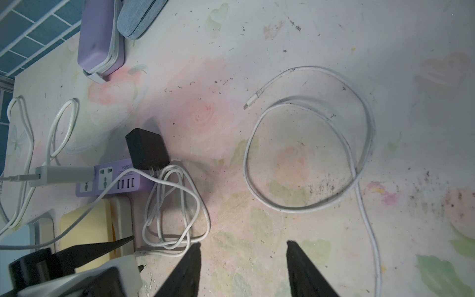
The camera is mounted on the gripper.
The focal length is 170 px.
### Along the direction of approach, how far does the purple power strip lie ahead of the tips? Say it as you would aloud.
fifteen centimetres

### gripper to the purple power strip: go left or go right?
left

